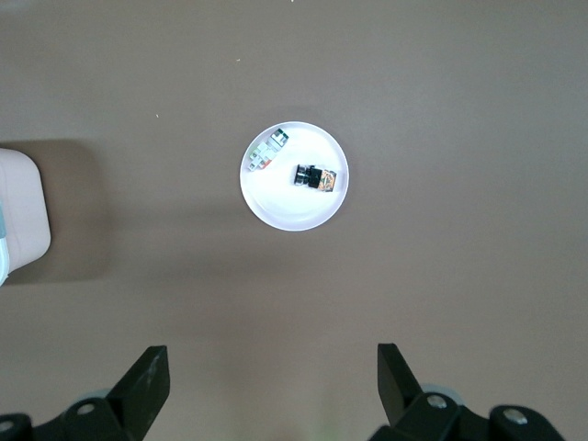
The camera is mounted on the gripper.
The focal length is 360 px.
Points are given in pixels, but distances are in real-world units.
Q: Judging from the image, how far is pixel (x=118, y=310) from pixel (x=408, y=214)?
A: Pixel (x=408, y=214) lies at a distance from pixel (x=118, y=310) of about 56.7 centimeters.
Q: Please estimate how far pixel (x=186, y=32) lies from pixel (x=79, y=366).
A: Pixel (x=186, y=32) and pixel (x=79, y=366) are 65.4 centimeters apart.
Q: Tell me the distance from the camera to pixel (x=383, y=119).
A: Looking through the camera, pixel (x=383, y=119) is about 60.5 centimeters away.
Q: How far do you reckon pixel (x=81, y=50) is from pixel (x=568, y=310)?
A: A straight line from pixel (x=81, y=50) to pixel (x=568, y=310) would be 98.2 centimeters long.
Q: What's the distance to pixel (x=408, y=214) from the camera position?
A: From the lens, pixel (x=408, y=214) is about 63.1 centimeters away.
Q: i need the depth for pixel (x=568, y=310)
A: Relative to the camera, pixel (x=568, y=310) sits at a depth of 65.6 centimeters.
